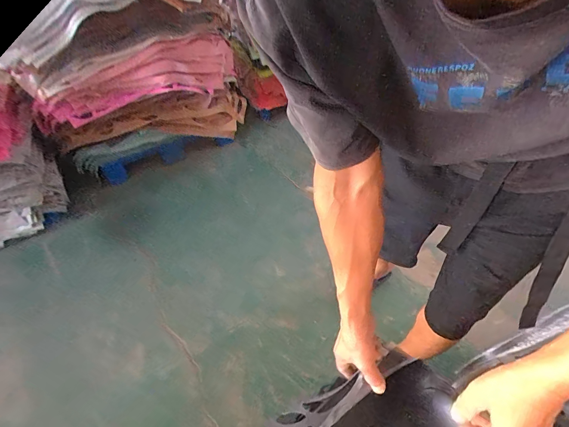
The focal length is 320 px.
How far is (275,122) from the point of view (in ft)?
7.22

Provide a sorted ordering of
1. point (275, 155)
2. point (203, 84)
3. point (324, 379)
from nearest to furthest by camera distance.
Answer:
point (324, 379) < point (203, 84) < point (275, 155)

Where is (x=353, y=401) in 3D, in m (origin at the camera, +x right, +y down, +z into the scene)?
(0.115, 0.314, 0.528)

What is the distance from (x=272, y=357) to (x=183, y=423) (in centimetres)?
32.7

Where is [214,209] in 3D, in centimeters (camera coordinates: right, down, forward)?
(-39.5, -2.3, 178.0)

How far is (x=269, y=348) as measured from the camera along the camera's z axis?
113.2 centimetres

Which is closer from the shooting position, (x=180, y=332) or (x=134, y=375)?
(x=180, y=332)

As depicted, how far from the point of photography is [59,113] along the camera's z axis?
1.49 m

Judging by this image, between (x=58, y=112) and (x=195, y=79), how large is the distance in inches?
25.51

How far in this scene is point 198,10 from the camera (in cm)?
142.2

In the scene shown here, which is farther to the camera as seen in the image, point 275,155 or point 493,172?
point 275,155

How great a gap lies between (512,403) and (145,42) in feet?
5.45

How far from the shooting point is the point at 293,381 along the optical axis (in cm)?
103.9

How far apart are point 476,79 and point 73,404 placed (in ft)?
5.30

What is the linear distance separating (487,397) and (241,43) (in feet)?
6.86

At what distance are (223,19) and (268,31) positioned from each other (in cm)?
167.4

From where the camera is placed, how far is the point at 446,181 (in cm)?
55.6

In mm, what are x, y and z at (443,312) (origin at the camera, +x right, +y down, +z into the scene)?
(351, 219, 698)

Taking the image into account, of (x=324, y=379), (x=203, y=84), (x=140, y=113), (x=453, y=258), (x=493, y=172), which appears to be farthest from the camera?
(x=203, y=84)

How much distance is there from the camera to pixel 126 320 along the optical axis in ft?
4.45

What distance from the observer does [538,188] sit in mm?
476

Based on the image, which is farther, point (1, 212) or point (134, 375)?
point (1, 212)

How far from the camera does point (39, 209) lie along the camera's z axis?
1.58m
